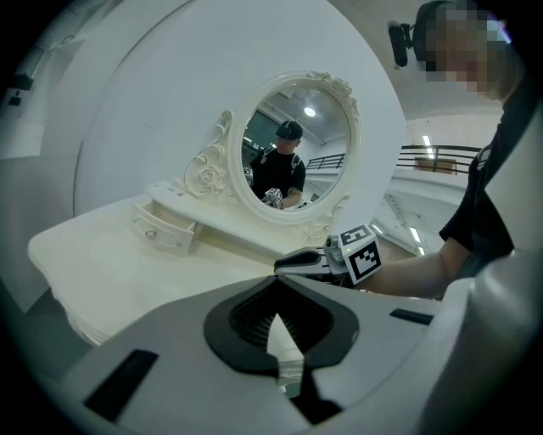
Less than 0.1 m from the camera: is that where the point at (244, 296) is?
Yes.
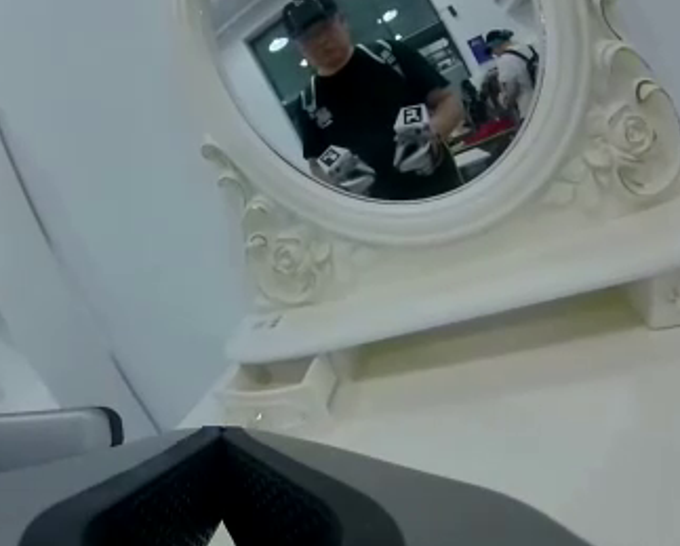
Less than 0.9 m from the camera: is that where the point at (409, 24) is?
Yes.
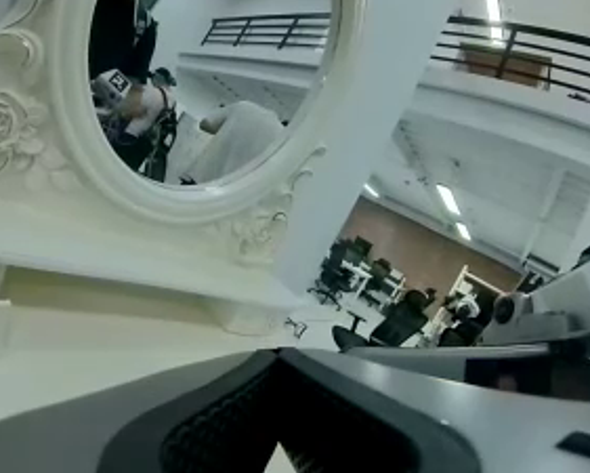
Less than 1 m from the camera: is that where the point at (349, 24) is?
Yes.
